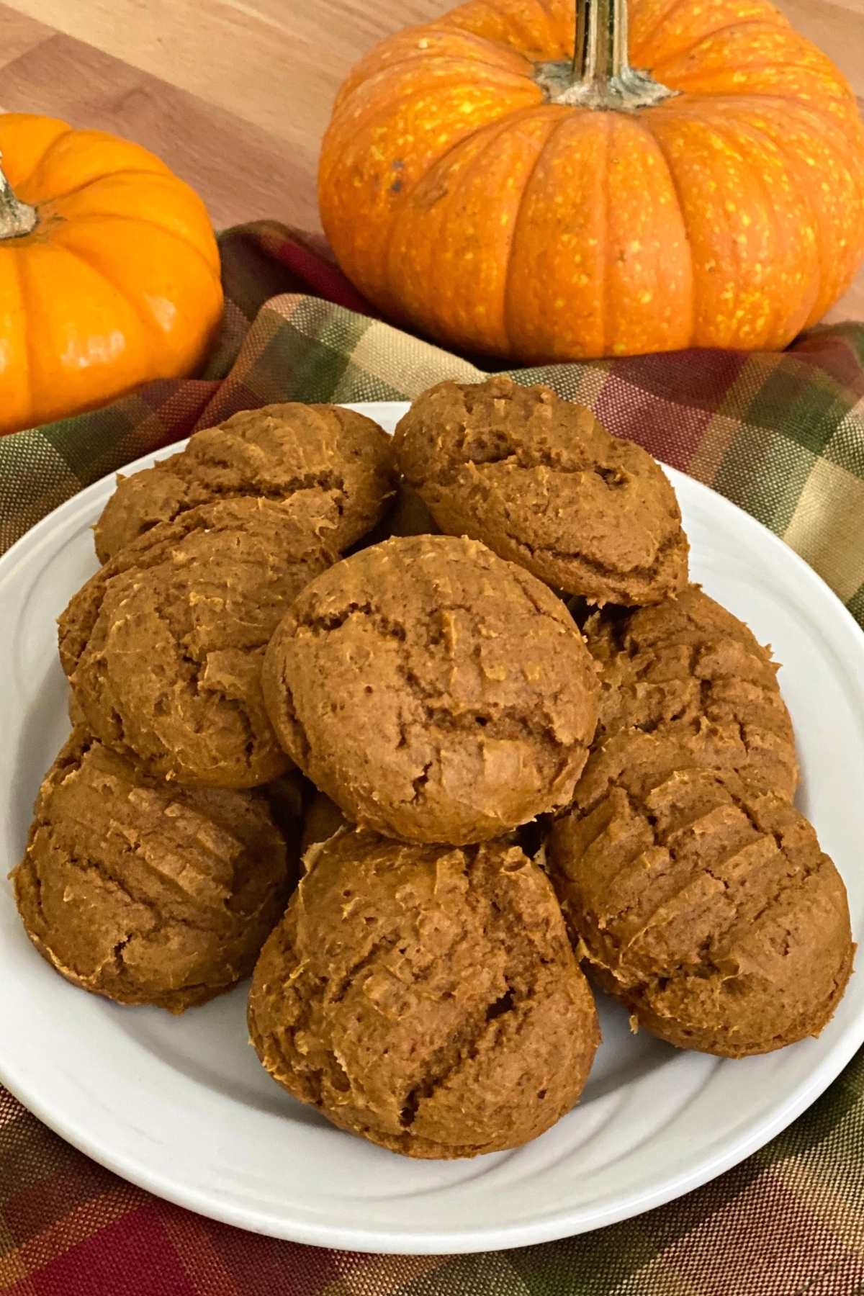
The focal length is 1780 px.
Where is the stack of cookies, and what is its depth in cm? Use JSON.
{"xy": [429, 767], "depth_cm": 30.7}
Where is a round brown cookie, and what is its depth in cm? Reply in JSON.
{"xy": [425, 998], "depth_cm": 31.4}
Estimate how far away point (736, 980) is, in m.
0.321
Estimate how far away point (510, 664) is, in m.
0.314
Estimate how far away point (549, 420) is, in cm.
35.7
